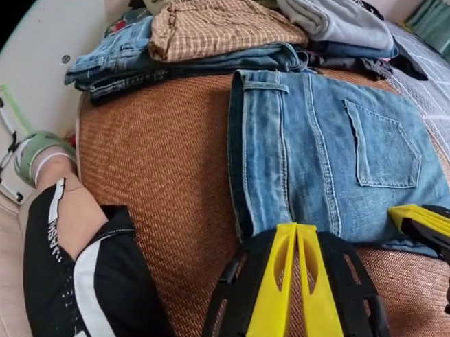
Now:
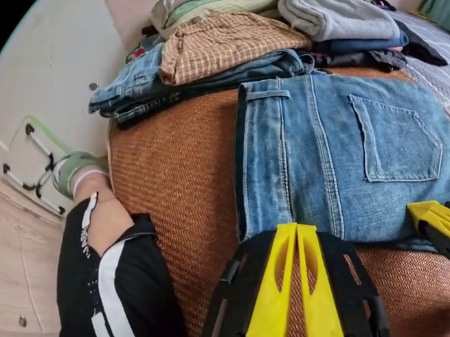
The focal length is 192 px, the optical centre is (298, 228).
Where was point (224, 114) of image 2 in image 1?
[213, 101]
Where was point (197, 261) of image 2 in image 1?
[185, 261]
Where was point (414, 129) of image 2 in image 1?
[398, 138]
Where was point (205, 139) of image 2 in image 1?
[192, 125]
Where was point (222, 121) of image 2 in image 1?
[211, 107]
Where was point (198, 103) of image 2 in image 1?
[184, 86]
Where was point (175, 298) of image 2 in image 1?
[160, 303]
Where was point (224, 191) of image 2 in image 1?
[214, 185]
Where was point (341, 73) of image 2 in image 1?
[333, 76]
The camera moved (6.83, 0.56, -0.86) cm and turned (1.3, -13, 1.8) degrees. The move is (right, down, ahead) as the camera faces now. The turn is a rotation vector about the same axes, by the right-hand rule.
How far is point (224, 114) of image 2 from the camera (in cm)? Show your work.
Same point in image 1: (213, 101)
Lens distortion: too large to triangulate
Estimated depth ≈ 40.2 cm
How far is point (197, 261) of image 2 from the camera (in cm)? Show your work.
Same point in image 1: (185, 261)
Lens distortion: too large to triangulate
Estimated depth ≈ 31.8 cm
